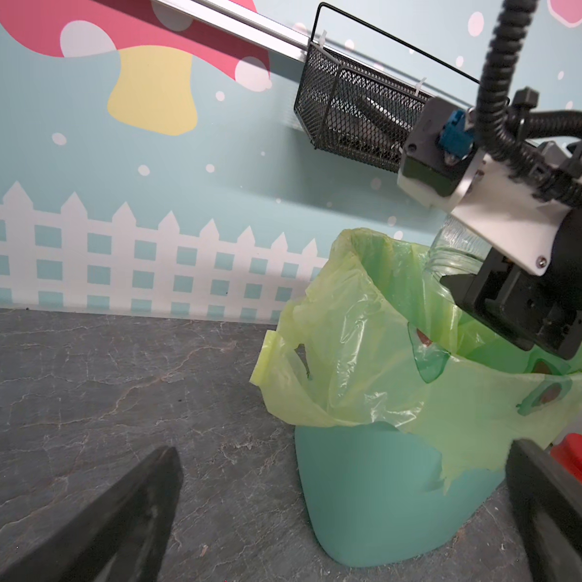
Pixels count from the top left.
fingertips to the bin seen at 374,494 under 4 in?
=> No.
